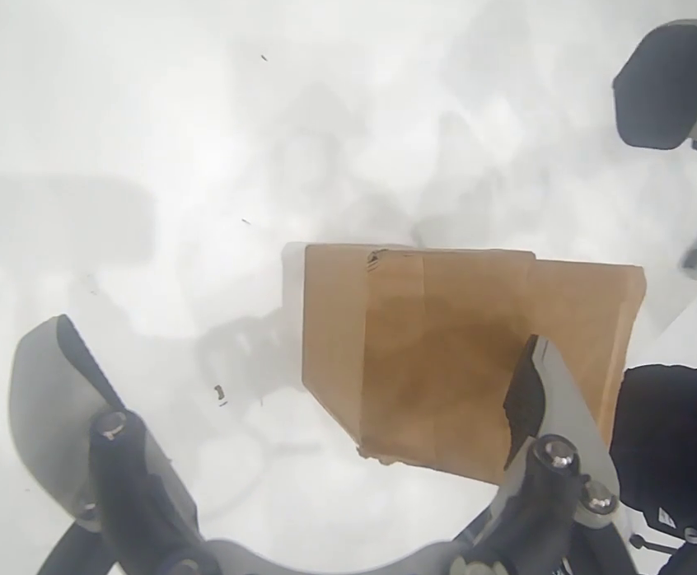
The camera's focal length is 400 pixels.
Prompt: Tell me how far into the scene the point at (x=87, y=488) sits, measured from the camera. No need to be exact.
Response: 0.07 metres

Prompt: the point at (x=686, y=130) further from lens than the point at (x=548, y=423)
Reply YES or NO.
Response: YES

Prompt: Work out how far the point at (x=163, y=237) is from the camera's viewpoint. No need to be exact.
Response: 0.19 metres

Prompt: Tell me the distance from the viewpoint to the point at (x=78, y=76). No need to be exact.
Response: 0.17 metres

Prompt: So how far away from us is the point at (x=238, y=429) in this picture? No need to be exact.
Response: 0.21 metres

Prompt: Tell me the distance from the viewpoint to the point at (x=271, y=5). No need to be exact.
Response: 0.20 metres

Prompt: Report the point-to-point distance between the point at (x=78, y=76) and the point at (x=238, y=429). No need to be exact.
Response: 0.18 metres

Prompt: Any idea how far the point at (x=271, y=5) is from the point at (x=163, y=237)? No need to be exact.
Response: 0.12 metres

